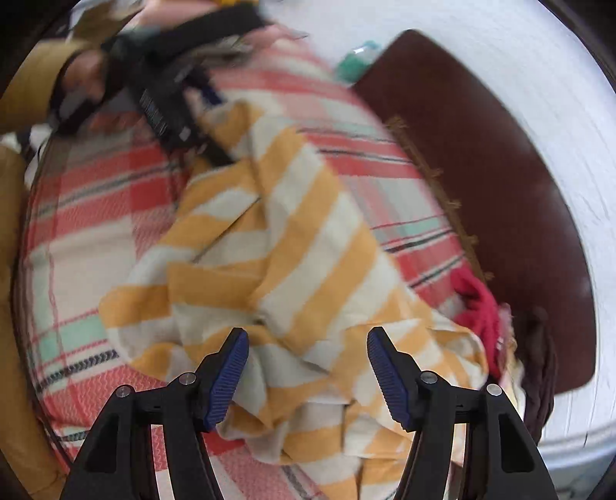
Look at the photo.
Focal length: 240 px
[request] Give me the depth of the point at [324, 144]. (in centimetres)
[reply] Relative to the camera, the point at [324, 144] sits at a depth of 29.8 cm.
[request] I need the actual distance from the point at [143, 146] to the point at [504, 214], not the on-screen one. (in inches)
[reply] In the real scene, the point at [143, 146] and the point at [504, 214] are separated by 21.1 in, point to point.
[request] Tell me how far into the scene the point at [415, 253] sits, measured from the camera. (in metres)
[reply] From where the picture was taken, the point at [415, 253] is about 0.312 m away.
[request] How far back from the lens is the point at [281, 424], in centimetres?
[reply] The point at [281, 424] is at a depth of 12.9 cm.
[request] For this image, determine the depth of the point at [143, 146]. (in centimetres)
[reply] The distance between the lens and the point at [143, 146] is 17.2 cm.
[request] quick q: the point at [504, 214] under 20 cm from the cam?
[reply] no
